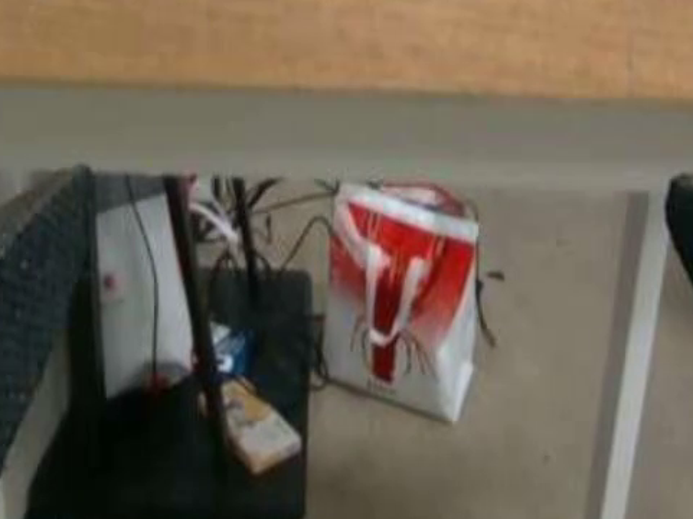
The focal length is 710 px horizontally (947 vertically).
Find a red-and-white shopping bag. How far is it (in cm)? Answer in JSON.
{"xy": [402, 251], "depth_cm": 133.3}
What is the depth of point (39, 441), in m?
1.106
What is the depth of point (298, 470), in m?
1.108
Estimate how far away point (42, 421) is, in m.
1.116
